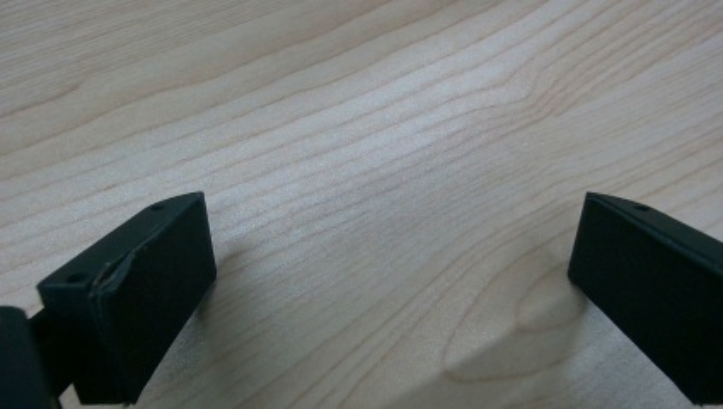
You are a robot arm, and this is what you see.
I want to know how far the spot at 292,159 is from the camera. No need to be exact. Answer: about 4 in
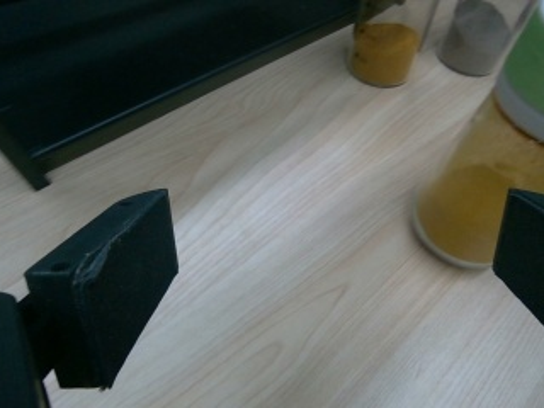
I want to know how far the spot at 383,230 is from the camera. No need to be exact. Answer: about 11 in
